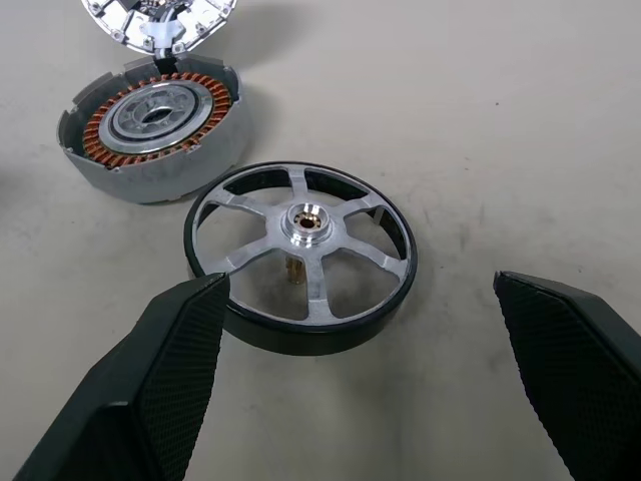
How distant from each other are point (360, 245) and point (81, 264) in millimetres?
131

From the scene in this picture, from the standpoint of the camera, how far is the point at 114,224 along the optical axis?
195 millimetres

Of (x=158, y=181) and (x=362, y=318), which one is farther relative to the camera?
(x=158, y=181)

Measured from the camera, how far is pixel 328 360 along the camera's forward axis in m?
0.14

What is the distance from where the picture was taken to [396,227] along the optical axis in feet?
0.53

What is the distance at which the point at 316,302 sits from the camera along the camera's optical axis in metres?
0.13

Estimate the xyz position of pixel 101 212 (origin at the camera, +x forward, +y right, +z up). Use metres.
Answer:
(0.201, -0.110, 0.014)

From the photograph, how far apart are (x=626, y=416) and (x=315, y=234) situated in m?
0.10

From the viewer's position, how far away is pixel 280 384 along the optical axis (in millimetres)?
139

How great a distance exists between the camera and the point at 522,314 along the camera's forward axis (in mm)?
89

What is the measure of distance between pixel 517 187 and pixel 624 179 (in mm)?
47

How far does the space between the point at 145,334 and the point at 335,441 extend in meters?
0.08

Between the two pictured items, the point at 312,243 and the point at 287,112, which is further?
the point at 287,112

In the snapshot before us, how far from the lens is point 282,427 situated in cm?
13.0

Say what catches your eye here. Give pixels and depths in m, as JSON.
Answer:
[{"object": "spoked rotor", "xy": [300, 257], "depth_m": 0.137}]

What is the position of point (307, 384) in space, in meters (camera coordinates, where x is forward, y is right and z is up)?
(0.138, -0.003, -0.050)

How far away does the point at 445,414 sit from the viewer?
0.12 metres

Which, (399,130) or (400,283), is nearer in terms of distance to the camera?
(400,283)
